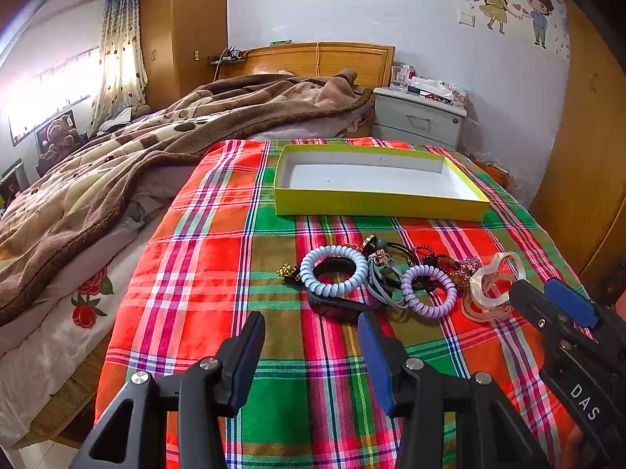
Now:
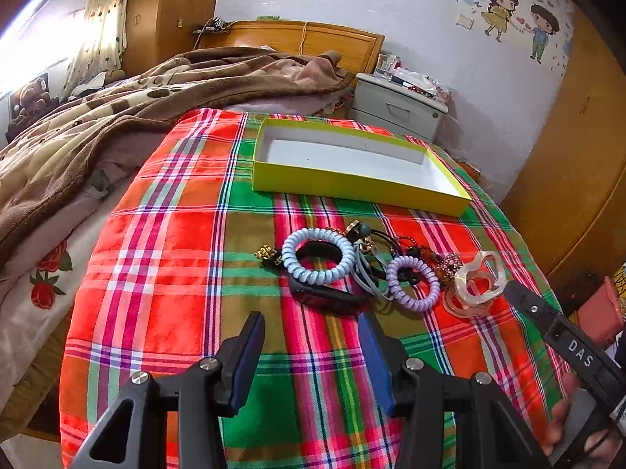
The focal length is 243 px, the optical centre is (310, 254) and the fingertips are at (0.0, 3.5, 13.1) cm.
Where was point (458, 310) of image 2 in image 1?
[476, 314]
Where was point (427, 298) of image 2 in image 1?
[443, 304]
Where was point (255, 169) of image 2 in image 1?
[276, 196]
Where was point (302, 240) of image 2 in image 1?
[320, 257]
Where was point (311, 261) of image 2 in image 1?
[331, 276]
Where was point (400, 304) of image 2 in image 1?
[414, 312]
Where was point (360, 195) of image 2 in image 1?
[378, 210]
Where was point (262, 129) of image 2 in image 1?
[282, 156]
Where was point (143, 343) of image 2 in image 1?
[176, 351]
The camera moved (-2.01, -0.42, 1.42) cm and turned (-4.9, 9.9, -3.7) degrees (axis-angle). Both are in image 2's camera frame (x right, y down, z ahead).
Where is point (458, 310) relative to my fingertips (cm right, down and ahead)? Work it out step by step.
In image 1: (476, 314)
Lens distortion: too large to triangulate
Depth by eye ≈ 17.4 cm
Right of the camera ≈ 12.5 cm
Down from the camera ≈ 4.7 cm
Offset = (right, down, depth) - fingertips = (12.5, 4.7, 17.4) - (0.0, 3.5, 13.1) = (12.5, 1.2, 4.3) cm
Would the fingertips close on that exact spot? no
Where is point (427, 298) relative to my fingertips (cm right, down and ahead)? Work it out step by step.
In image 1: (443, 304)
Lens distortion: too large to triangulate
Depth by eye ≈ 17.4 cm
Right of the camera ≈ 9.3 cm
Down from the camera ≈ 3.5 cm
Offset = (right, down, depth) - fingertips = (9.3, 3.5, 17.4) - (0.0, 3.5, 13.1) = (9.3, 0.0, 4.3) cm
Would the fingertips close on that exact spot? no
